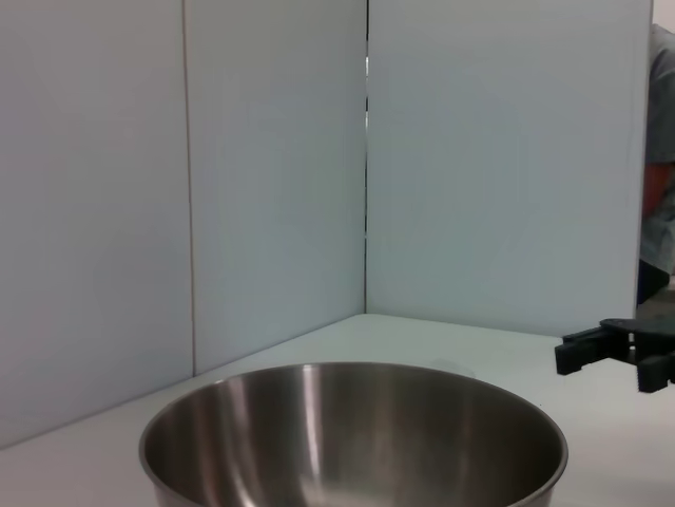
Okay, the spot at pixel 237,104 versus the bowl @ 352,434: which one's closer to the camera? The bowl @ 352,434
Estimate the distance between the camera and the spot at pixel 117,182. 605 mm
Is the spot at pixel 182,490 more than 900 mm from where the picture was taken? No
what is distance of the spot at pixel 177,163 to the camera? 670 mm
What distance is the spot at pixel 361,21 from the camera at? 983 mm
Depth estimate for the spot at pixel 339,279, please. 971 mm
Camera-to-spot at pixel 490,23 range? 904 mm
